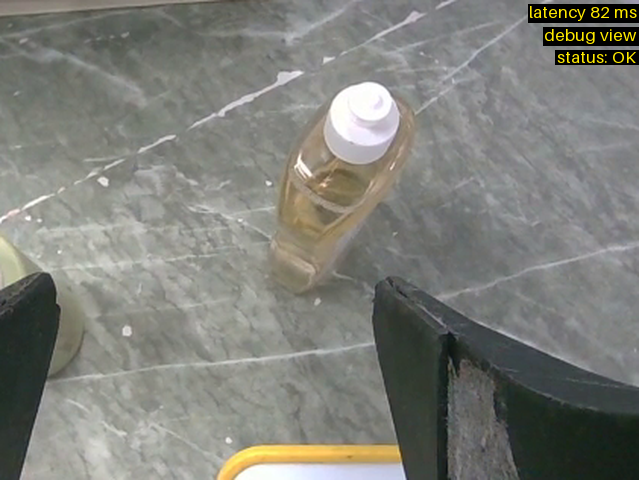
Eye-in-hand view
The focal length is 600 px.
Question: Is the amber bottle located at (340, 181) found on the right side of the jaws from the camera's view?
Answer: Yes.

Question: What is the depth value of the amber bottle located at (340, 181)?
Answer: I'd say 10.8 in.

